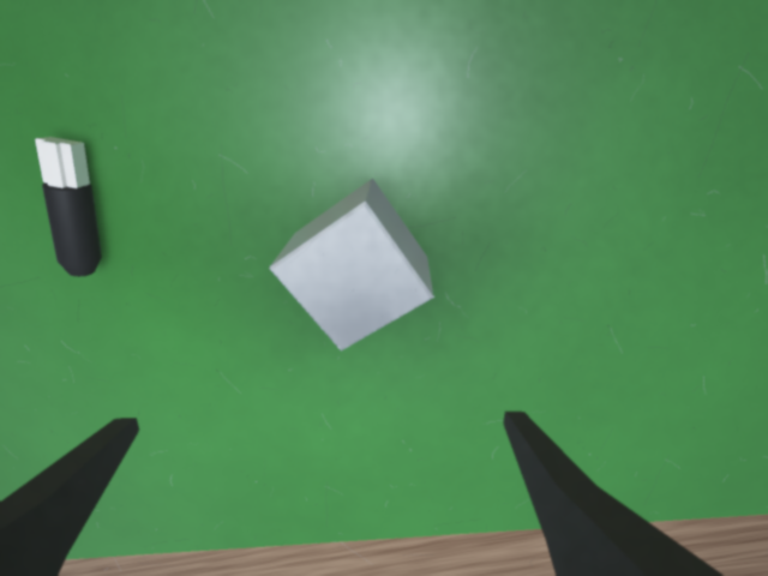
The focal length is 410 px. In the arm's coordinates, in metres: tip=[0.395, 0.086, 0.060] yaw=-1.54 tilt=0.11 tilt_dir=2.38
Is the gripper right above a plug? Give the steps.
Plug: pixel (70, 205)
Going straight down, the gripper lands at: (344, 336)
Error right in the picture: about -0.100 m
Error up in the picture: about 0.035 m
Picture right, in the arm's axes = (cos(yaw), sin(yaw)) = (cos(-1.54), sin(-1.54)) = (0.031, -1.000)
Picture up, in the arm's axes = (-sin(yaw), cos(yaw)) = (1.000, 0.031)
Move = error right * picture right + error up * picture up = -0.100 * (0.031, -1.000) + 0.035 * (1.000, 0.031) = (0.032, 0.101) m
New position = tip + move = (0.395, 0.086) + (0.032, 0.101) = (0.427, 0.187) m
Length of the move = sqrt(0.032^2 + 0.101^2) = 0.106 m
Lined up (within 0.02 m)? 0.106 >= 0.02, so no
